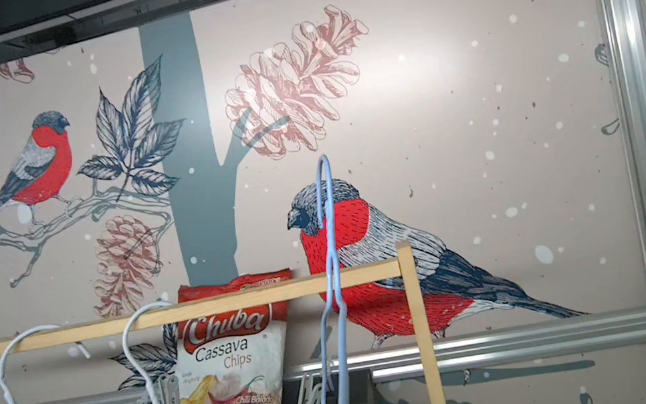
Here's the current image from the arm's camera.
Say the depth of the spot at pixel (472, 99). Roughly 61.4 cm
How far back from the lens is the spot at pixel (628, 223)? Roughly 59.7 cm
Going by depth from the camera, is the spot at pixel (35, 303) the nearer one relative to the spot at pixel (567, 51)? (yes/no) No
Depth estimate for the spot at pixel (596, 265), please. Roughly 61.4 cm
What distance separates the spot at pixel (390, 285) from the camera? Roughly 67.8 cm
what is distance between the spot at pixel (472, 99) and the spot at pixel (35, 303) Roughly 75.8 cm
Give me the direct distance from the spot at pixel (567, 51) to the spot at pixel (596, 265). Roughly 27.7 cm
